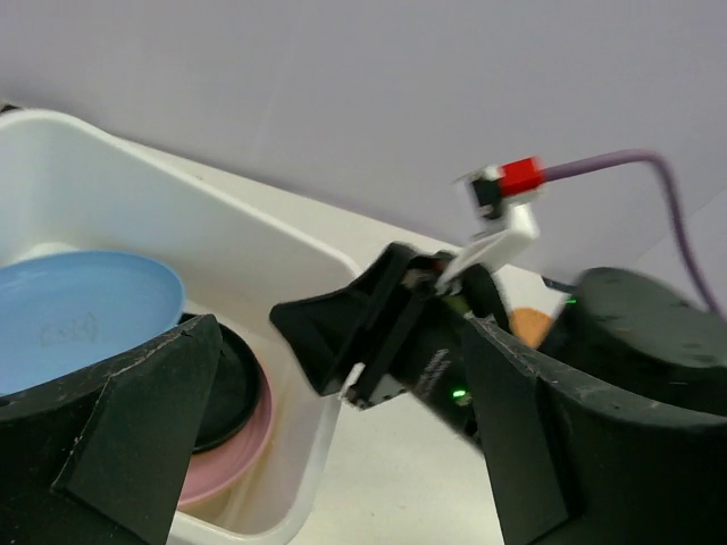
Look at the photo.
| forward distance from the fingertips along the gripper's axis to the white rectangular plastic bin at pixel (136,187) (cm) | 24.9 |
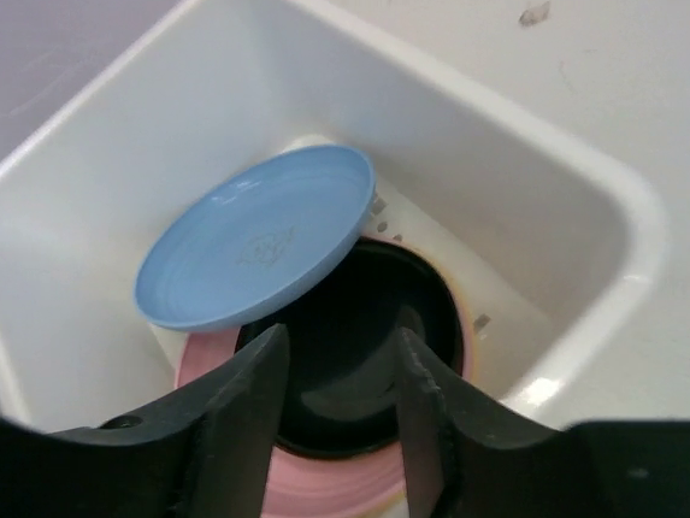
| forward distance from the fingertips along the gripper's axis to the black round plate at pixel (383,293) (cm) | 11.4 |
